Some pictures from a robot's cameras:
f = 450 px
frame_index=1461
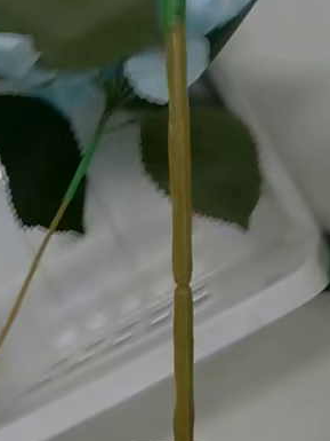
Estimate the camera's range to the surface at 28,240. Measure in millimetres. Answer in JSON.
{"value_mm": 329}
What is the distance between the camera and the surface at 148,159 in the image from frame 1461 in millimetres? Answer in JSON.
{"value_mm": 323}
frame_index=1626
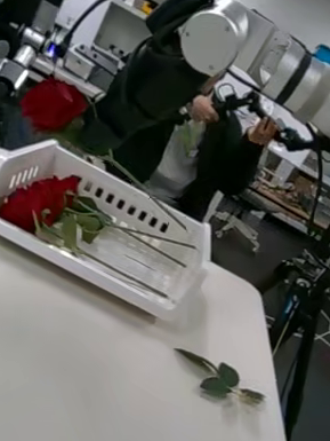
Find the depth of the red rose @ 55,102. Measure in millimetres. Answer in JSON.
{"value_mm": 598}
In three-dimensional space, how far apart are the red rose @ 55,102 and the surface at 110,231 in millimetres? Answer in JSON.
{"value_mm": 361}
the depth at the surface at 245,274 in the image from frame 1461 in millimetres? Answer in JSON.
{"value_mm": 309}
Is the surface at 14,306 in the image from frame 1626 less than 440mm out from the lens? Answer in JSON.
{"value": false}
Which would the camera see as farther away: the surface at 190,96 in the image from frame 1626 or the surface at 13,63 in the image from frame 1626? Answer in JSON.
{"value": "surface at 13,63 in the image from frame 1626"}
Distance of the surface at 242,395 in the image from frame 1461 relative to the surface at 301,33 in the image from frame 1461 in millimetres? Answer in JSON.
{"value_mm": 273}
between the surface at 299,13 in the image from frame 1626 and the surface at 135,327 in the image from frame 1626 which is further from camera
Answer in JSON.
{"value": "surface at 299,13 in the image from frame 1626"}
